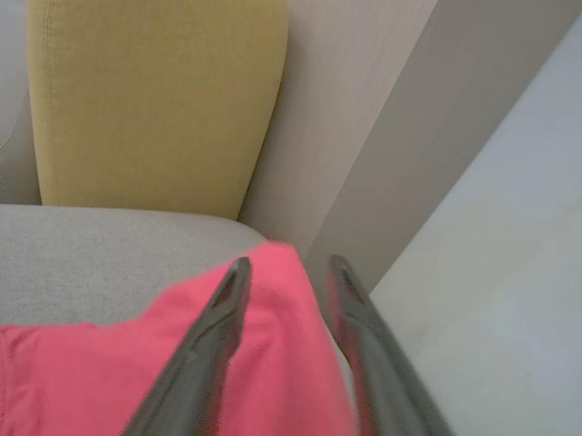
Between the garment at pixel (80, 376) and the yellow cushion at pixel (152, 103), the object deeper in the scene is the yellow cushion.
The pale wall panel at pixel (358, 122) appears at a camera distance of 33.5 cm.
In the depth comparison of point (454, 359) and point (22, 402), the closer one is point (22, 402).
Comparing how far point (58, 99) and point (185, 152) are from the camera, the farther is point (185, 152).
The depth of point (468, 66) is 32.4 cm.
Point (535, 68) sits 37.2 cm from the camera.
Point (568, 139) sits 35.1 cm from the camera.
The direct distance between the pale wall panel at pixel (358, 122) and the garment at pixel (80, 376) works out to 32.8 cm.
